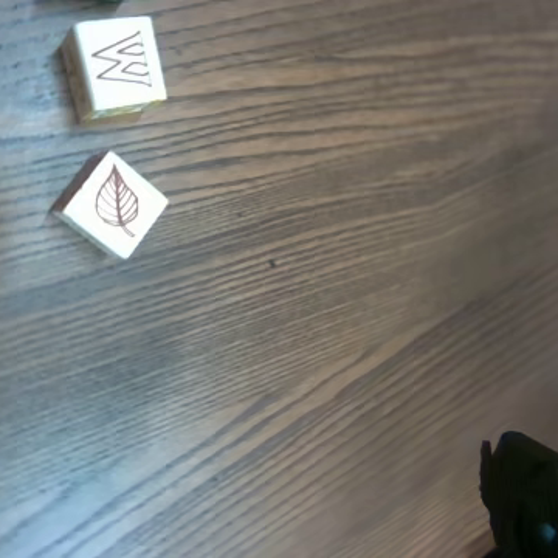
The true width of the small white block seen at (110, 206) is 3 cm.
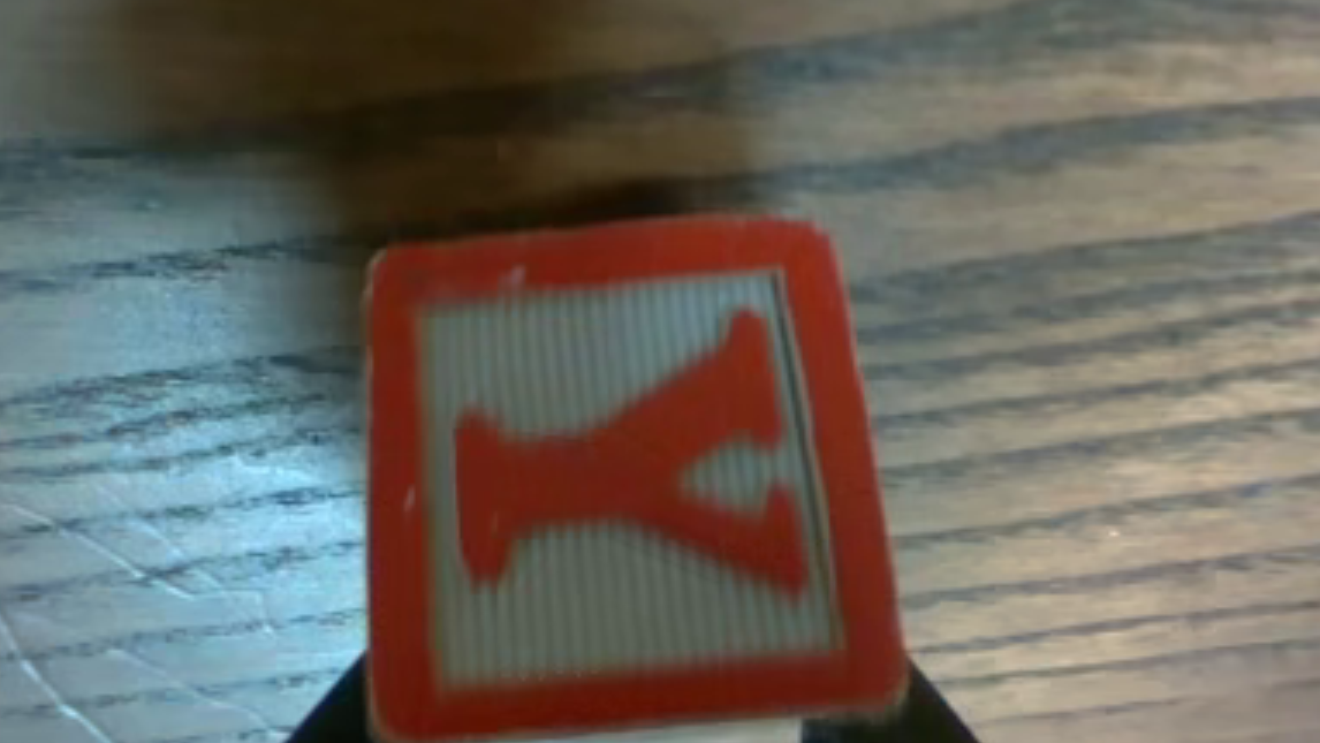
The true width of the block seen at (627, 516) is 3 cm.
